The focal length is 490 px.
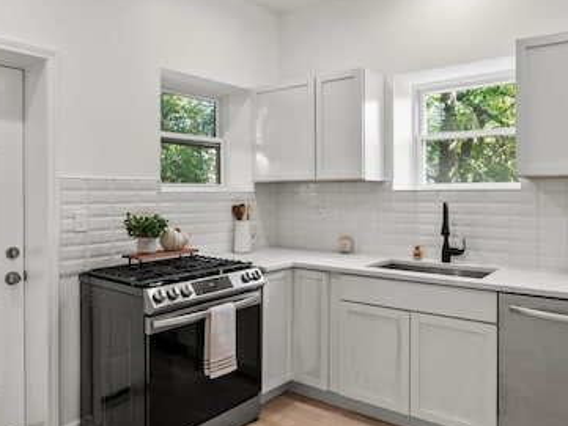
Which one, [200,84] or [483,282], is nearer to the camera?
[483,282]

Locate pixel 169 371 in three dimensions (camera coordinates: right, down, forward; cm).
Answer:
(-55, 77, 245)

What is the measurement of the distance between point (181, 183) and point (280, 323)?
1.27 m

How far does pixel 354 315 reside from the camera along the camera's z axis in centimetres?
300

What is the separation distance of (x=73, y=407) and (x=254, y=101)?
243cm

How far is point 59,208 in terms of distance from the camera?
2.71 metres

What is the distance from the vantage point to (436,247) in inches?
130

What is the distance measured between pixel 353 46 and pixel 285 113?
73cm

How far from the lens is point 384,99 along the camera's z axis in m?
3.51

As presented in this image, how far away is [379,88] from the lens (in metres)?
3.46

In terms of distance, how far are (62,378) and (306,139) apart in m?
2.15

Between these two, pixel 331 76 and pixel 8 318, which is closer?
pixel 8 318

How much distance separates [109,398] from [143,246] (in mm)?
817

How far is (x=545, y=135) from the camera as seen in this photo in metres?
2.54

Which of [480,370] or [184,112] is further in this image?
[184,112]

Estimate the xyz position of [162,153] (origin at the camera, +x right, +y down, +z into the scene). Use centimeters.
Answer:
(-86, -43, 354)

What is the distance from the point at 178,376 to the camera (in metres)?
2.49

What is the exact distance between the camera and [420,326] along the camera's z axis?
2.72 meters

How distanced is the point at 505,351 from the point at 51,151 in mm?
2553

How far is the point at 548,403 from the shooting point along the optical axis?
2305 millimetres

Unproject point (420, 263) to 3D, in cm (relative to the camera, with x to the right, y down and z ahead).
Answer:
(92, 33, 325)
